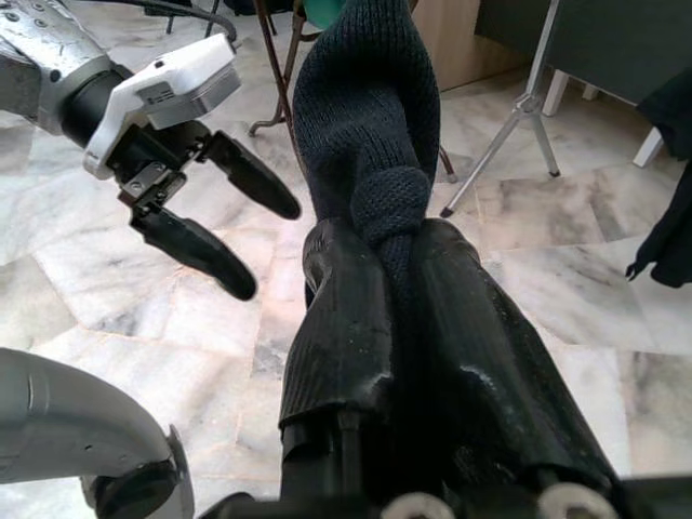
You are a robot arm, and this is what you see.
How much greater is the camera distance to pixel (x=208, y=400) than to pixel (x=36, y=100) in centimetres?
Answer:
66.0cm
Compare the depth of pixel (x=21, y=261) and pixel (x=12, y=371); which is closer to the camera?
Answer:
Pixel (x=12, y=371)
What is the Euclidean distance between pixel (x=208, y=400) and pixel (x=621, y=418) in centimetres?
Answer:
82.7cm
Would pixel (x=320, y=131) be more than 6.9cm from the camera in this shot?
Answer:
Yes
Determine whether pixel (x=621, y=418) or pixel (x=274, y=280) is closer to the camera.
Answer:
Pixel (x=621, y=418)
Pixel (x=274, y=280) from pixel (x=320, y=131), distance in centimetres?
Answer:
101.9cm
